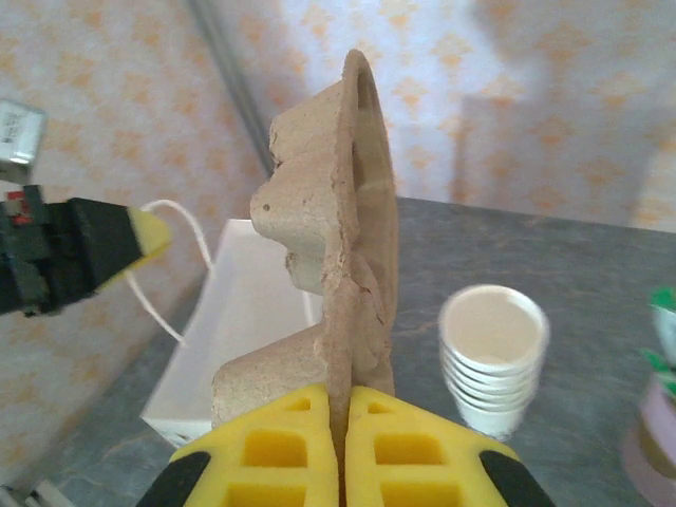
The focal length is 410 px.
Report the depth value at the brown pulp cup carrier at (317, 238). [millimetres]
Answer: about 132 millimetres
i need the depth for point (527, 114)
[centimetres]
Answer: about 60.1 centimetres
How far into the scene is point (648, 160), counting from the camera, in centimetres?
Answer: about 56.3 centimetres
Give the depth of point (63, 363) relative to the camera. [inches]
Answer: about 25.8 inches
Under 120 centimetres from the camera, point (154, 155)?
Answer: yes
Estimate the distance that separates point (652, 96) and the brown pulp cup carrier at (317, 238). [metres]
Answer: about 0.578 metres
